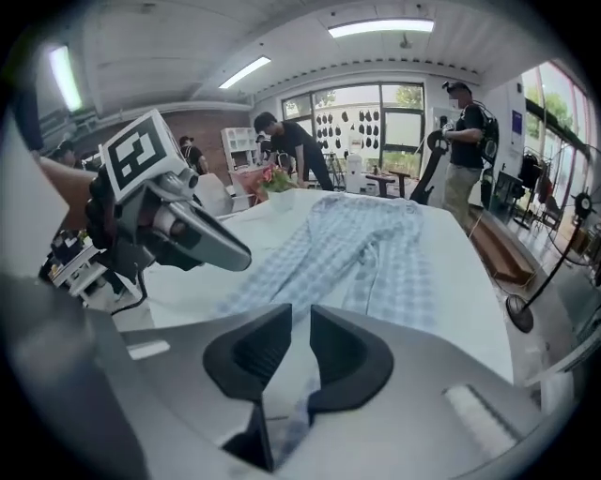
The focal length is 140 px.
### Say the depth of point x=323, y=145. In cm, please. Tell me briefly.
336 centimetres, roughly.

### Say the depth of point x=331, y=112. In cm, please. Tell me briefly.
277 centimetres, roughly.

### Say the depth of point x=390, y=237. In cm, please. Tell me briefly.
27 centimetres, roughly.

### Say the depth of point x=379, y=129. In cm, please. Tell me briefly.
251 centimetres, roughly.

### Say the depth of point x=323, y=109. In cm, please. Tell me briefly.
281 centimetres, roughly.

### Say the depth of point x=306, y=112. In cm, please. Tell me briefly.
301 centimetres, roughly.

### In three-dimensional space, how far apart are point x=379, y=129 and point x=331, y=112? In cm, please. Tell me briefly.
About 124 centimetres apart.

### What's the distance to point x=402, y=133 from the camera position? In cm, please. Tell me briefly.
Maybe 230 centimetres.

